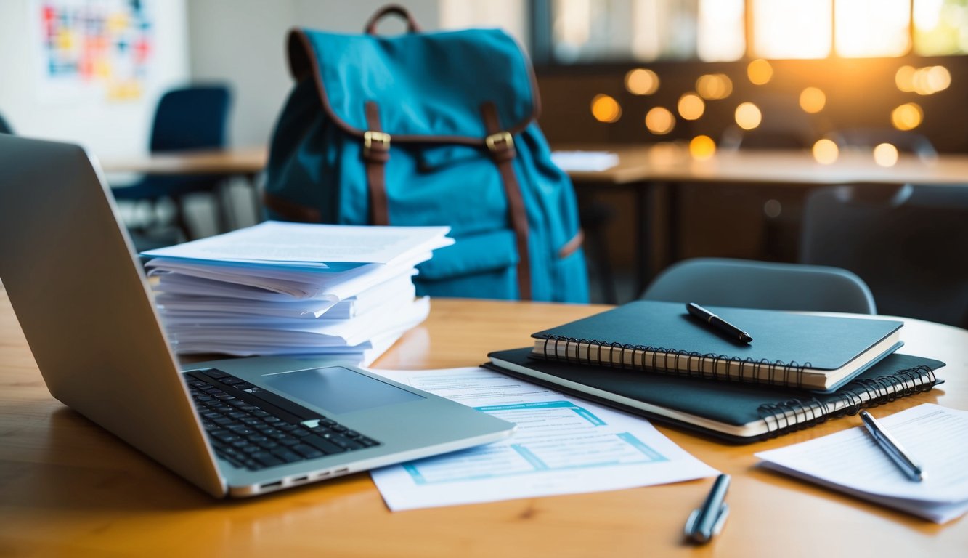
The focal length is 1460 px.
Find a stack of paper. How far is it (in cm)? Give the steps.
Location: (293, 288)
Edge pixels: (157, 299), (450, 241)
Apparent span = √((450 − 157)² + (299 − 241)²) = 299 px
Physical span ≈ 22.7 cm
Depth = focal length × physical span ÷ apparent span = 1460 × 22.7 ÷ 299 = 110.8 cm
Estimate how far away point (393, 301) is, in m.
1.18
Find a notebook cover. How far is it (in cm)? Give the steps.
Location: (689, 391)
Edge pixels: (491, 368), (937, 368)
Apparent span = 937 − 491 = 446 px
Physical span ≈ 29.2 cm
Depth = focal length × physical span ÷ apparent span = 1460 × 29.2 ÷ 446 = 95.6 cm
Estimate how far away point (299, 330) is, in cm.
108.4
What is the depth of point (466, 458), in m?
0.89
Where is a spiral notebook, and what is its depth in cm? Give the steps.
Location: (724, 398)
Edge pixels: (488, 368), (937, 383)
Apparent span = √((937 − 488)² + (383 − 368)²) = 449 px
Physical span ≈ 29.4 cm
Depth = focal length × physical span ÷ apparent span = 1460 × 29.4 ÷ 449 = 95.6 cm
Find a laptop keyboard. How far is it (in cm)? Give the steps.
Location: (263, 424)
Edge pixels: (192, 397), (377, 444)
Apparent span = √((377 − 192)² + (444 − 397)²) = 191 px
Physical span ≈ 11.8 cm
Depth = focal length × physical span ÷ apparent span = 1460 × 11.8 ÷ 191 = 90.2 cm
